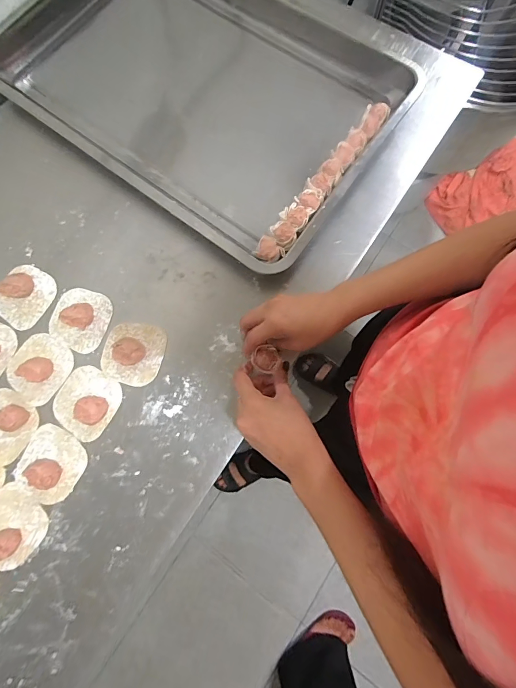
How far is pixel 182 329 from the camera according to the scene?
0.485m

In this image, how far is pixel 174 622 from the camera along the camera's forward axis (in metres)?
1.152

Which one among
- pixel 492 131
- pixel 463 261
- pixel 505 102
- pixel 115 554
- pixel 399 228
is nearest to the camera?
pixel 463 261

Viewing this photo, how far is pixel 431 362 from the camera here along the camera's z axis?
0.266 m

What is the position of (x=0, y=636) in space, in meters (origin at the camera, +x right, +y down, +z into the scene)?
(-0.278, 0.305, 0.463)

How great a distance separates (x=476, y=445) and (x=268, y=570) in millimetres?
1193

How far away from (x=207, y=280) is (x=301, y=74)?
15.03 inches

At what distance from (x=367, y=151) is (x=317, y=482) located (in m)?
0.414

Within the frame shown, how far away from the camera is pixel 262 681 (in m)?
1.132

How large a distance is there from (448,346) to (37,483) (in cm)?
45.5

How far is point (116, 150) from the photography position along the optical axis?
50.5 cm

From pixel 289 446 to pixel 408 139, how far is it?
46.5 centimetres

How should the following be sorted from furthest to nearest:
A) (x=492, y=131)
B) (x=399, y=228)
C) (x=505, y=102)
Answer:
(x=399, y=228), (x=492, y=131), (x=505, y=102)

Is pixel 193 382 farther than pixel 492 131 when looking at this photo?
No

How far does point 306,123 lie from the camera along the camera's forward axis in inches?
20.43

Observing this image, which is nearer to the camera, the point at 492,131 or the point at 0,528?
the point at 0,528

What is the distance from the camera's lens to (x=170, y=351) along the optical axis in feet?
1.583

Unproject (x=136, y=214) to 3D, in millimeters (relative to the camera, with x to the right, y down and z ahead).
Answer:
(-175, -192, 496)

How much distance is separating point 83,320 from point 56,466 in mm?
173

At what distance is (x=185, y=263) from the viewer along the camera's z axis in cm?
48.7

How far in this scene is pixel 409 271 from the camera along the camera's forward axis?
1.182ft

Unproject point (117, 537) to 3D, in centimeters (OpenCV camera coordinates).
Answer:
(-16.1, 21.2, 46.8)
